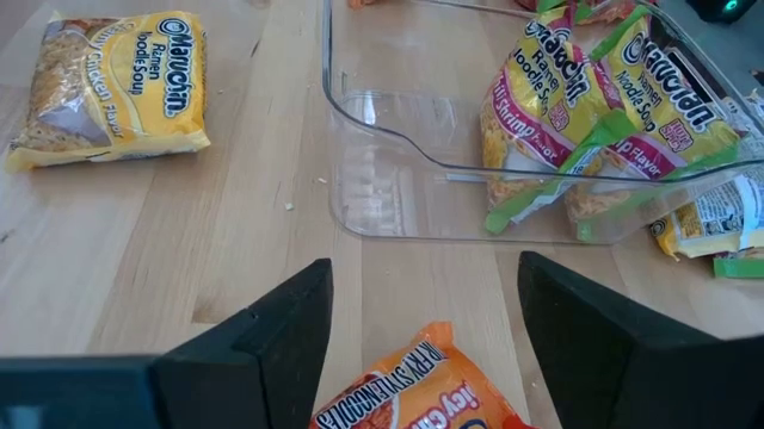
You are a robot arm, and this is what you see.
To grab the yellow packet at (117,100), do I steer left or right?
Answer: My answer: left.
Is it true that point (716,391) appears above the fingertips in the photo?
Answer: No.
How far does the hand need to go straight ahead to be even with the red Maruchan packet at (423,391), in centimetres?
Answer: About 3.8 cm along the axis.
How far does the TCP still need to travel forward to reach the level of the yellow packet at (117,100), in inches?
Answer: I'd say 6.1 in.
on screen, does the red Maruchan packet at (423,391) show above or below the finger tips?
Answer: In the picture, the red Maruchan packet at (423,391) is below the finger tips.
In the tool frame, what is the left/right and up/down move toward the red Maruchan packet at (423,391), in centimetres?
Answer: The gripper should go 0.8 cm to the right and 7.8 cm down.
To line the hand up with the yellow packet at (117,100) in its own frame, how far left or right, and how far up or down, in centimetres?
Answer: To center the yellow packet at (117,100) on the tool axis, the gripper moves 17.5 cm to the left and 3.8 cm up.
